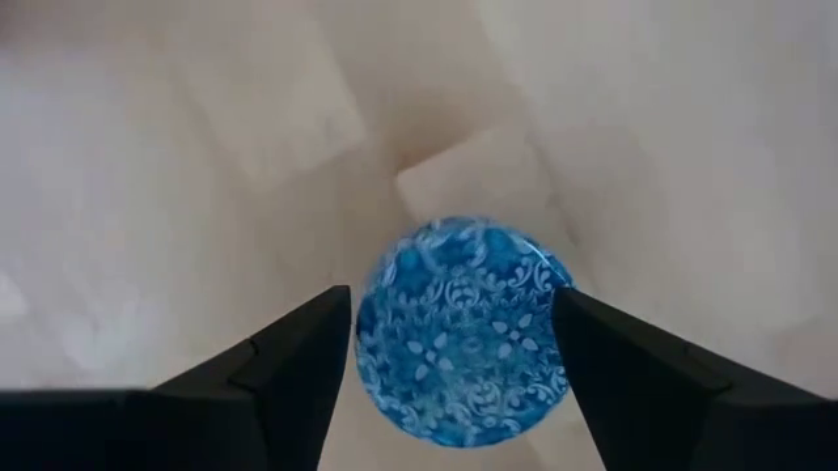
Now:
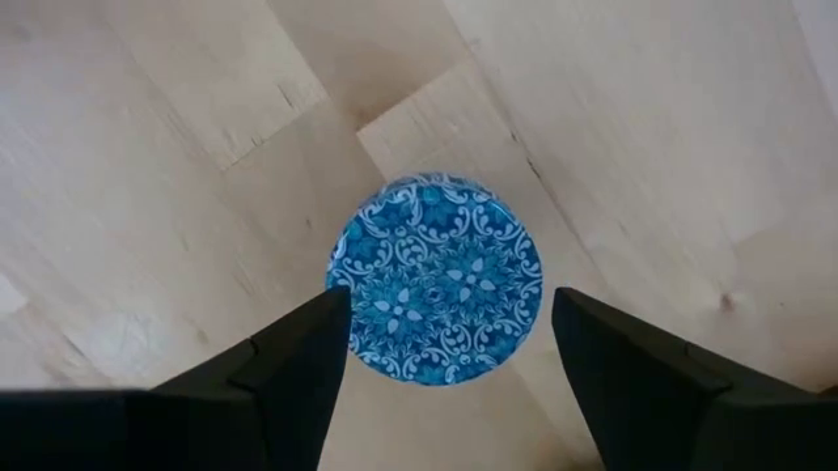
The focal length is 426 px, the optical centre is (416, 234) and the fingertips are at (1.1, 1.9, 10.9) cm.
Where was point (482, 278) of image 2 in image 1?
[526, 335]
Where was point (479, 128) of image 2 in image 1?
[522, 187]
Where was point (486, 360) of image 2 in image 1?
[511, 425]
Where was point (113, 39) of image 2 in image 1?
[160, 54]
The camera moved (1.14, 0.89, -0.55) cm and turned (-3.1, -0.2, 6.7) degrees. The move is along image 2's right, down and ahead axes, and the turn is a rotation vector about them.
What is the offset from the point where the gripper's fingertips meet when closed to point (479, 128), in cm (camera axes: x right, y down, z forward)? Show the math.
In image 1: (522, 187)
Lens distortion: small
Without the rotation = (522, 187) rotated by (3.1, 0.2, -6.7) degrees = (517, 151)
Disparity in x = 517 - 479 = 38 px
Pixels from centre = 517 - 416 = 101 px
Depth = (focal length * move right - pixels from centre * move ahead) / disparity = (426 * 1.14 - 101 * (-0.55)) / 38 = (485.64 - (-55.55)) / 38 = 541.19 / 38 = 14.2 cm
Right of the camera = (x - centre x) * depth / focal length = (479 - 416) * 14.2 / 426 = 2.1 cm
Down from the camera = (y - centre y) * depth / focal length = (128 - 234) * 14.2 / 426 = -3.5 cm
From the fingertips = (right, down, depth) - fingertips = (2.1, -3.5, 14.2) - (1.1, 1.9, 10.9) = (1.0, -5.4, 3.3) cm
Between the fingers? no
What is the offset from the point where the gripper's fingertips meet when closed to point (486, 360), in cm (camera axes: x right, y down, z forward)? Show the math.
In image 1: (511, 425)
Lens distortion: small
Without the rotation = (511, 425) rotated by (3.1, 0.2, -6.7) degrees = (530, 386)
Disparity in x = 530 - 486 = 44 px
Pixels from centre = 530 - 416 = 114 px
Depth = (focal length * move right - pixels from centre * move ahead) / disparity = (426 * 1.14 - 114 * (-0.55)) / 44 = (485.64 - (-62.7)) / 44 = 548.34 / 44 = 12.5 cm
Right of the camera = (x - centre x) * depth / focal length = (486 - 416) * 12.5 / 426 = 2.1 cm
Down from the camera = (y - centre y) * depth / focal length = (360 - 234) * 12.5 / 426 = 3.7 cm
From the fingertips = (right, down, depth) - fingertips = (2.1, 3.7, 12.5) - (1.1, 1.9, 10.9) = (1.0, 1.8, 1.6) cm
Between the fingers? no
